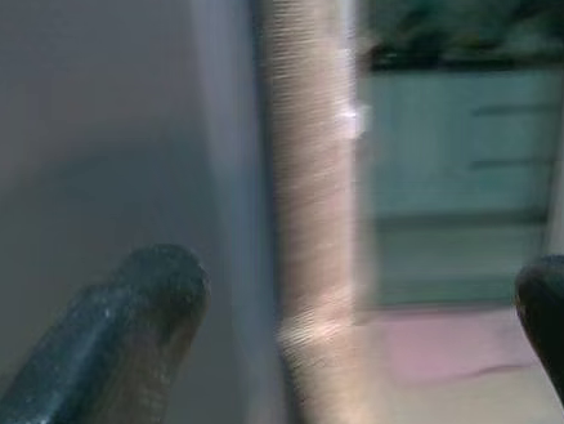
<question>Depth estimate for point (169, 335), please. Tell me briefly.</question>
<answer>About 8.4 centimetres from the camera.</answer>
<question>Compare the depth of point (231, 235) and point (122, 356). Which is farther? Answer in a sentence.</question>
<answer>Point (231, 235) is farther.</answer>
<question>Point (268, 303) farther than point (264, 70) by? Tell me briefly.</question>
<answer>Roughly 3.5 centimetres.</answer>
